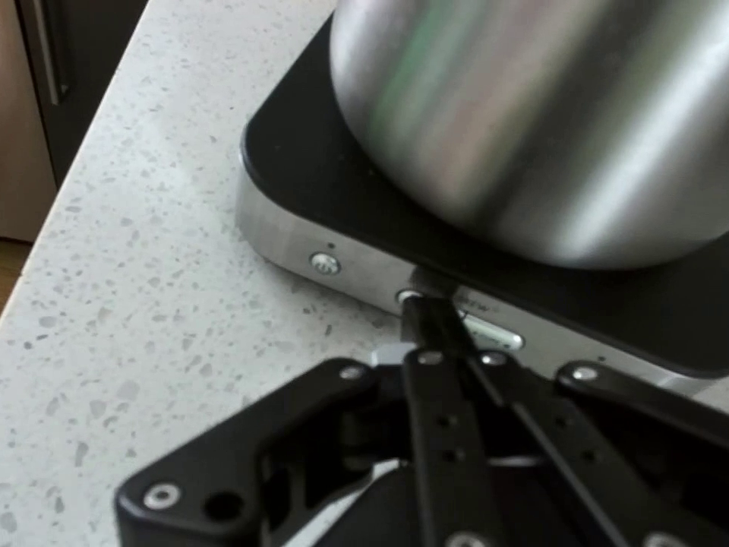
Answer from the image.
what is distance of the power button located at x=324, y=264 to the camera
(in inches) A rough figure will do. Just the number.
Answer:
7
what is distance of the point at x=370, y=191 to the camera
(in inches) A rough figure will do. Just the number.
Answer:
7
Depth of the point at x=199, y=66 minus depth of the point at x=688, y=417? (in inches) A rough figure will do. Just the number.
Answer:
5
